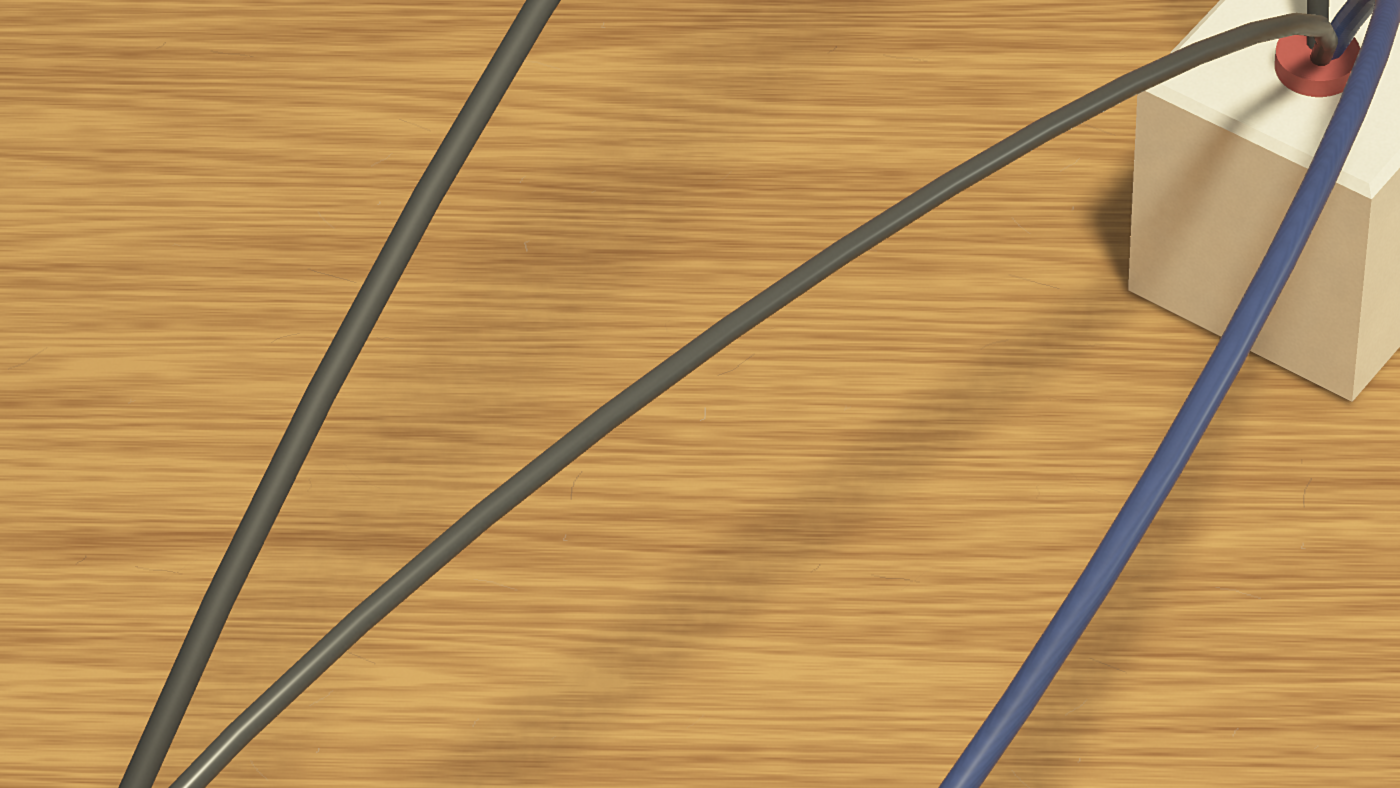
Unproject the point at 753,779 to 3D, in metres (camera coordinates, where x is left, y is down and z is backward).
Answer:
(-0.011, 0.082, -1.095)

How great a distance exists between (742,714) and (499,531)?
7.5cm

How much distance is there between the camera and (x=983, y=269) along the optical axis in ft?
3.910

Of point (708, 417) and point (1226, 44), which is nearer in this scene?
point (1226, 44)

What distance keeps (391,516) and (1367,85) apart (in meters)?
0.248

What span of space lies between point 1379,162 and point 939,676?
0.146 metres

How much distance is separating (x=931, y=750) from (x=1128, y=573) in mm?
65

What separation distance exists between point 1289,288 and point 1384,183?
0.143 feet

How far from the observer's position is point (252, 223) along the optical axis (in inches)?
47.58

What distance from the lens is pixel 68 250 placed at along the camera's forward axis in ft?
3.952

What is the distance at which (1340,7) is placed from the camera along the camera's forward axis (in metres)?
1.147

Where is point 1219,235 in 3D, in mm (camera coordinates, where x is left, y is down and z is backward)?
(-115, -35, -1150)

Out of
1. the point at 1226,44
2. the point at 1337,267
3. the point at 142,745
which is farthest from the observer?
the point at 1337,267

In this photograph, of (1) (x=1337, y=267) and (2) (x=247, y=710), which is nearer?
(2) (x=247, y=710)

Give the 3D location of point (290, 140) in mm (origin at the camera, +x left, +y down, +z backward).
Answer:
(97, -60, -1226)

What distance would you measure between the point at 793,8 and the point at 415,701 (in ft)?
0.746

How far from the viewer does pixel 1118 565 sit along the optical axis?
94.1 centimetres

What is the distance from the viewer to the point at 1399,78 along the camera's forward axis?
1.131 m

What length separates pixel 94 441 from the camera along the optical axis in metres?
1.165

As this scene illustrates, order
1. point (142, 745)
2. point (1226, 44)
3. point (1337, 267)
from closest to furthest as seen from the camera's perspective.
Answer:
point (142, 745), point (1226, 44), point (1337, 267)

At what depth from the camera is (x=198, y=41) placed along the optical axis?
1250 mm

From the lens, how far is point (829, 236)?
1.200 m

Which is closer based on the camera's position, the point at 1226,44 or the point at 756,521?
the point at 1226,44
